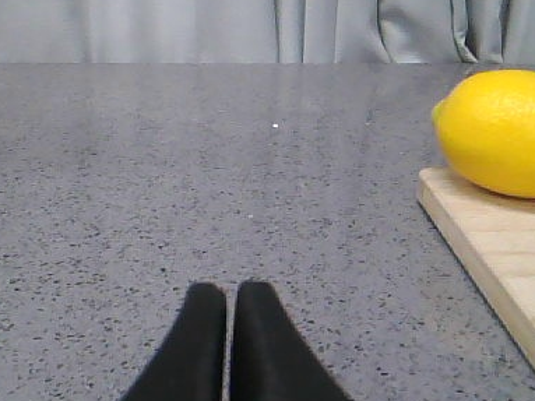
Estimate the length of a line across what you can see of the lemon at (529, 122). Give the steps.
True size ≈ 6.4 cm
Edge pixels: (529, 71), (529, 199)
Apparent size = 199 - 71 = 128 px
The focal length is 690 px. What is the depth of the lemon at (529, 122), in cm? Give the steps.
Depth = focal length × true size / apparent size = 690 × 6.4 / 128 = 34.5 cm
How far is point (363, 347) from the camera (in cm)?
27.2
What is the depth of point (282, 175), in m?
0.435
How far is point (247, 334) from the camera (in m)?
0.094
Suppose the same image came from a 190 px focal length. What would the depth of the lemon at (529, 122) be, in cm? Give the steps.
Depth = focal length × true size / apparent size = 190 × 6.4 / 128 = 9.5 cm
